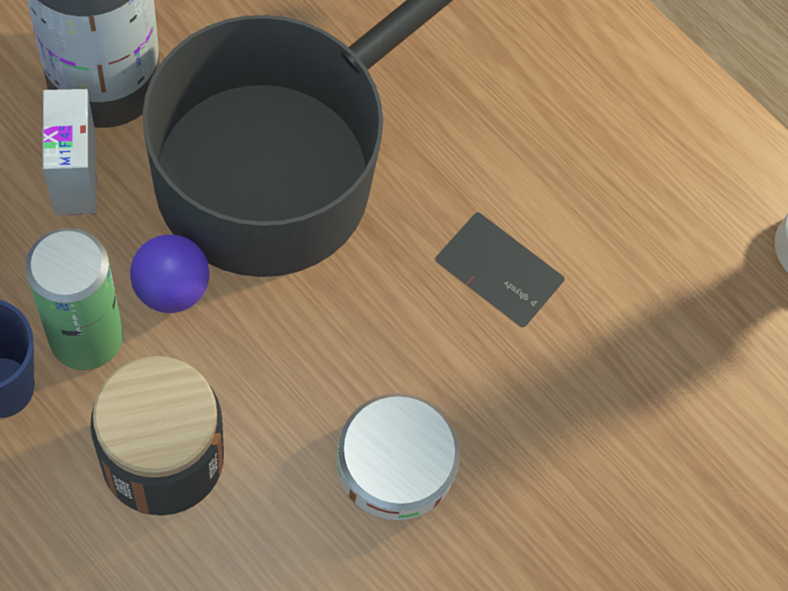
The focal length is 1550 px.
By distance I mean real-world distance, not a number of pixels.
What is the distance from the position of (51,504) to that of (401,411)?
0.822 ft

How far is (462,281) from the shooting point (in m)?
1.169

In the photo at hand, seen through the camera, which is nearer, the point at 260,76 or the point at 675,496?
the point at 675,496

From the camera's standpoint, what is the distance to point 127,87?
45.31 inches

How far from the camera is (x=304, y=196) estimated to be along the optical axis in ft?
3.875

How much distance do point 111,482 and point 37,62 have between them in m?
0.360

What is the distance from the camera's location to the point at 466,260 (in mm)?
1176

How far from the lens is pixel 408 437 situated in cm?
108.1

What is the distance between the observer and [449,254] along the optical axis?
117.6 centimetres

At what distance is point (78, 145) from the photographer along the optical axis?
3.609ft

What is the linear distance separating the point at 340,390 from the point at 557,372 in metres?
0.161

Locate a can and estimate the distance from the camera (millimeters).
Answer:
(397, 456), 1075 millimeters

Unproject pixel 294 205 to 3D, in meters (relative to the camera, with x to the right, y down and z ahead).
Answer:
(-0.075, -0.068, 1.177)

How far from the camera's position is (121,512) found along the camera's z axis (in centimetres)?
107.9

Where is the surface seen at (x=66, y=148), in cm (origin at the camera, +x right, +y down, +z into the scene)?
(-23.1, -10.4, 109.8)

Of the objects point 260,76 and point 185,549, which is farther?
point 260,76

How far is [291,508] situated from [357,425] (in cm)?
7.5

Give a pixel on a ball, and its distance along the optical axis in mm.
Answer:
(169, 273), 1093 mm
